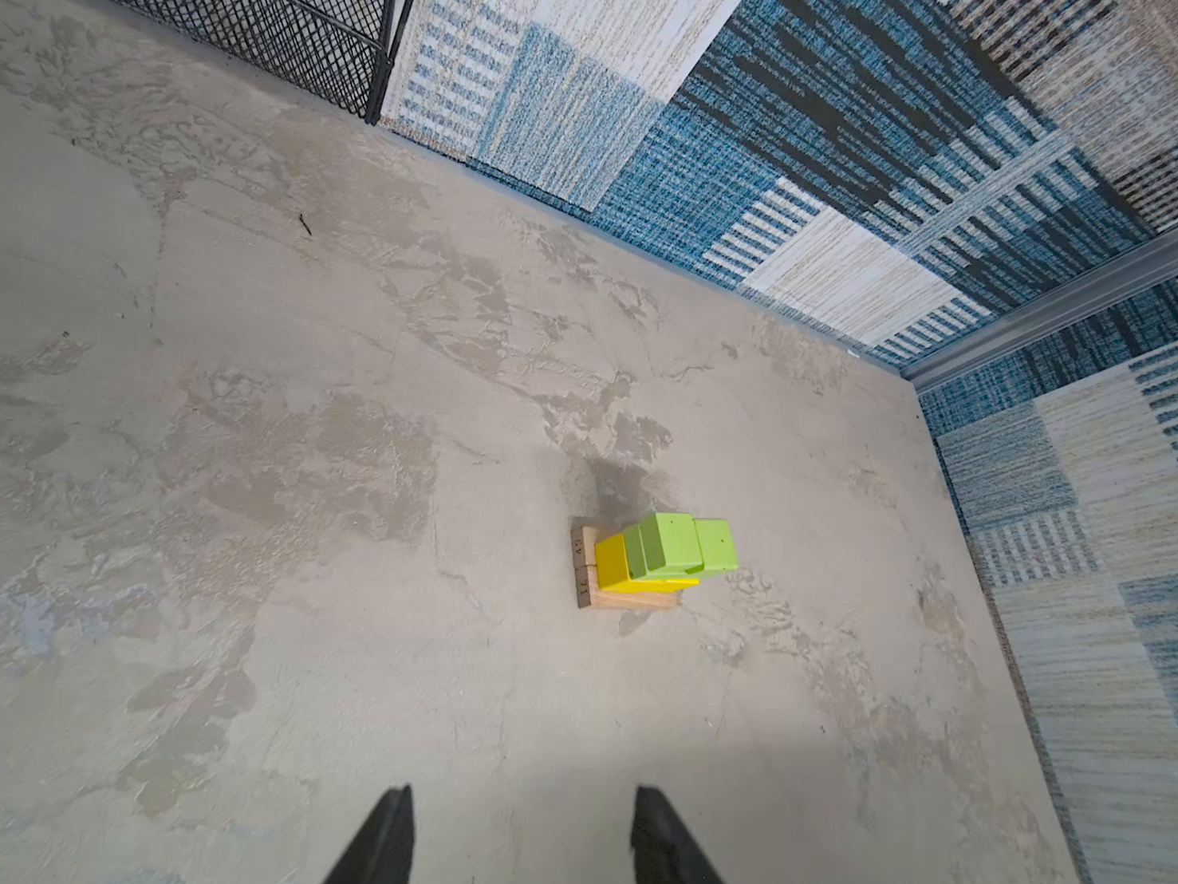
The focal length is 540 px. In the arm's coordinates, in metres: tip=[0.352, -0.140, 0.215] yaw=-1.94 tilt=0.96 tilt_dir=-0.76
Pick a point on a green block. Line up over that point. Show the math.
Green block: at (669, 540)
Spot straight below the gripper: (320, 731)
Offset right in the image: about 0.169 m
Offset up in the image: about 0.091 m
Image right, in the arm's axes = (cos(yaw), sin(yaw)) = (cos(-1.94), sin(-1.94)) = (-0.361, -0.933)
Image up, in the arm's axes = (-sin(yaw), cos(yaw)) = (0.933, -0.361)
Move = offset right * image right + offset up * image up = 0.169 * (-0.361, -0.933) + 0.091 * (0.933, -0.361) = (0.024, -0.191) m
New position = tip + move = (0.352, -0.140) + (0.024, -0.191) = (0.376, -0.331) m
Distance to move = sqrt(0.024^2 + (-0.191)^2) = 0.193 m
Lined up to begin with (within 0.02 m)? 0.193 >= 0.02, so no
